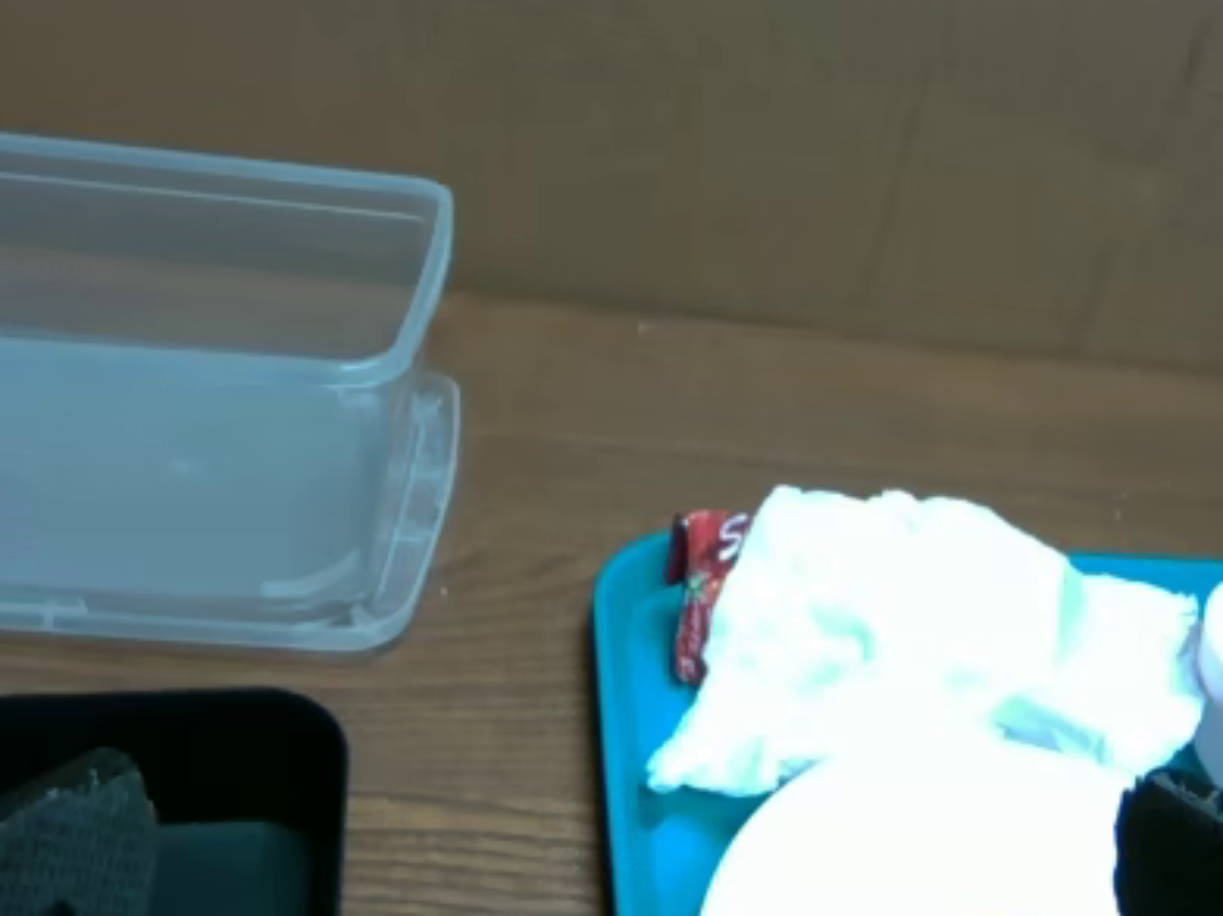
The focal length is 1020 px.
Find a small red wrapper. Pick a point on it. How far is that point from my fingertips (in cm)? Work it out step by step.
Where the fingertips would meet: pixel (633, 810), depth ≈ 9.5 cm
Small red wrapper: pixel (711, 529), depth ≈ 35.0 cm
Forward = object depth − fingertip depth = 35.0 − 9.5 = 25.5 cm
Right of the fingertips ≈ 2.4 cm
Down from the fingertips ≈ -0.7 cm
Distance = √(forward² + right² + down²) = √(25.5² + 2.4² + (-0.7)²) = 25.6 cm
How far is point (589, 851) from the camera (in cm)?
28.5
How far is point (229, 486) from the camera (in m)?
0.30
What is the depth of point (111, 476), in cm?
30.0
